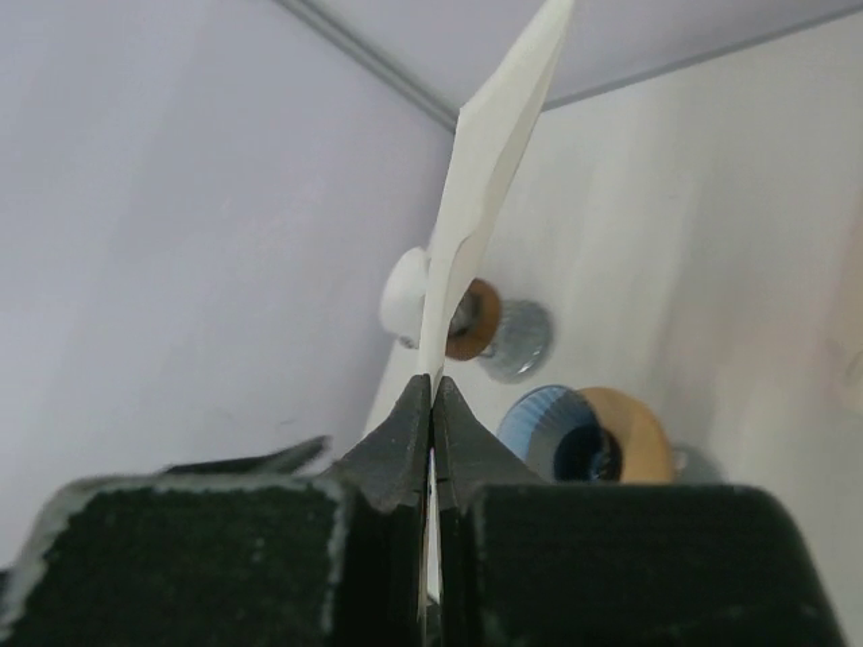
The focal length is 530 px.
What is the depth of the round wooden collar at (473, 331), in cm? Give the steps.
True size ≈ 9.0 cm
Opposite edges: (461, 361), (491, 287)
Apparent size = √((491 − 461)² + (361 − 287)²) = 80 px
Depth = focal length × true size ÷ apparent size = 530 × 9.0 ÷ 80 = 59.6 cm
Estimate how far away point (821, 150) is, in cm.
47.3
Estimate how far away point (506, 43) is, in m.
0.719
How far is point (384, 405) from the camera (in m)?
0.867
